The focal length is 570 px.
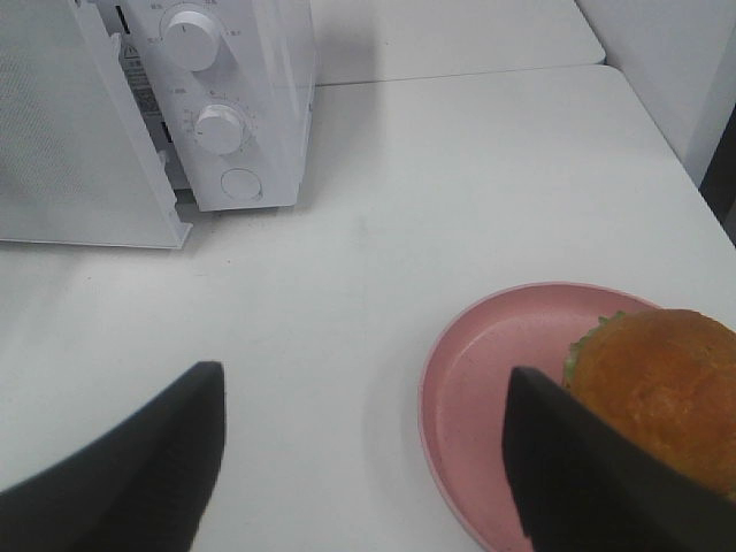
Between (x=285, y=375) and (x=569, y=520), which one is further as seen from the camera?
(x=285, y=375)

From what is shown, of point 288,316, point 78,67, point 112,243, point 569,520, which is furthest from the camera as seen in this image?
point 112,243

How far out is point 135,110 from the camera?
0.428m

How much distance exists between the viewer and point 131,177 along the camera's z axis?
0.452 metres

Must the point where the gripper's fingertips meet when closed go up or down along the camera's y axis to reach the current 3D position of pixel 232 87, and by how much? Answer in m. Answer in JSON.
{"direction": "up", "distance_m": 0.159}

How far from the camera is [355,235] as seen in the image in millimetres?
512

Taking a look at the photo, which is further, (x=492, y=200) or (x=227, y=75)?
(x=492, y=200)

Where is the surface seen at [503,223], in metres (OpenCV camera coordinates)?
(0.118, -0.028, 0.506)

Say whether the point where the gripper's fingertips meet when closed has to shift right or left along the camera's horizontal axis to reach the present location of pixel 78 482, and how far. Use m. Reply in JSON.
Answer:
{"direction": "left", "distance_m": 0.036}

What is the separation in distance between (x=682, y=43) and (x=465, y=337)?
368 mm

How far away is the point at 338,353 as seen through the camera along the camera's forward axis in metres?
0.426

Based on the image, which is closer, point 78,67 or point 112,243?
point 78,67

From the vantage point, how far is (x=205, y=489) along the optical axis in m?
0.106

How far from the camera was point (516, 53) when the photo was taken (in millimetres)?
708

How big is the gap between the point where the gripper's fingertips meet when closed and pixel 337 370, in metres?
0.301

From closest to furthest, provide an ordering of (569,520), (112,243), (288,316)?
(569,520) < (288,316) < (112,243)

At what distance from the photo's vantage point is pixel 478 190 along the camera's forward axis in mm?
539

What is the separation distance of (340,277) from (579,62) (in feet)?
1.366

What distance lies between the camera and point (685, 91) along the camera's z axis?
54.0 cm

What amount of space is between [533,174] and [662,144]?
13.3 centimetres

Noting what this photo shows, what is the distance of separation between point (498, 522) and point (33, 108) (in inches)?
16.27

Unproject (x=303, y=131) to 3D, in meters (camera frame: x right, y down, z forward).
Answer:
(-0.064, -0.120, 0.560)

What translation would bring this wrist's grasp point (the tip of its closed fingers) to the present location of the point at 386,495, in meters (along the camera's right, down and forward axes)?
(0.011, 0.115, 0.232)

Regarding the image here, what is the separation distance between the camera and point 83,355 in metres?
0.443

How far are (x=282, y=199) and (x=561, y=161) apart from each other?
0.888 ft

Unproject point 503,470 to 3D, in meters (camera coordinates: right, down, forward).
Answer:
(0.080, 0.130, 0.347)

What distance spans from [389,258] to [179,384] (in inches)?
15.35
